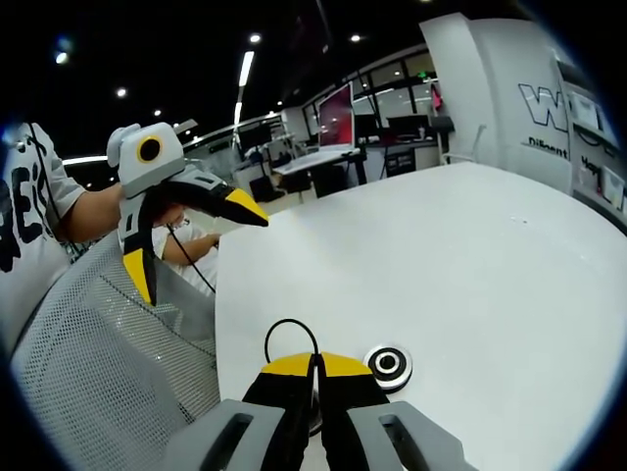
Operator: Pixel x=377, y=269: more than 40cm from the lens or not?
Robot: No.
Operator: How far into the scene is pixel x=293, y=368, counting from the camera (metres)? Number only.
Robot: 0.083
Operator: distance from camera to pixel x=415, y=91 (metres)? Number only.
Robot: 2.225
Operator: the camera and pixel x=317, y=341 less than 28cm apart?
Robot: Yes.
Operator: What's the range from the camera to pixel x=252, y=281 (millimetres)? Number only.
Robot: 311
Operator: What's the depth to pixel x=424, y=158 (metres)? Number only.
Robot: 1.902
